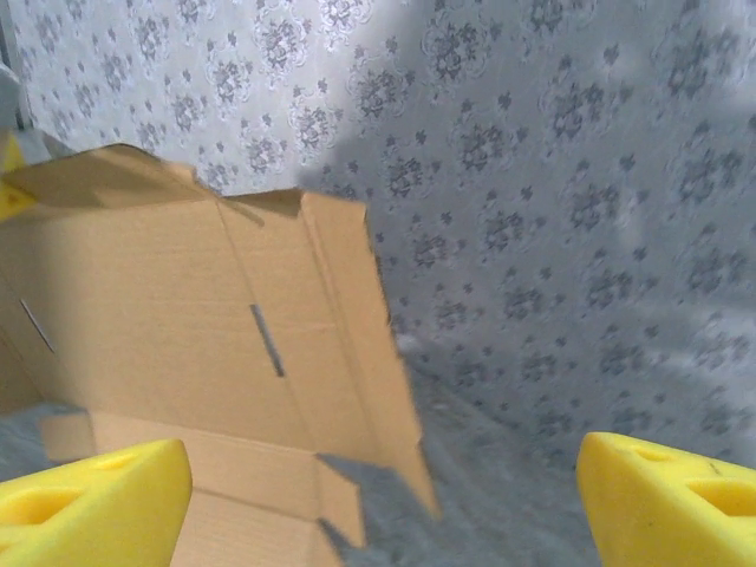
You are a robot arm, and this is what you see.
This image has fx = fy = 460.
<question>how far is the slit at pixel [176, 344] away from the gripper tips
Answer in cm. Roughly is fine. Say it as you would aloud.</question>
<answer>nineteen centimetres</answer>
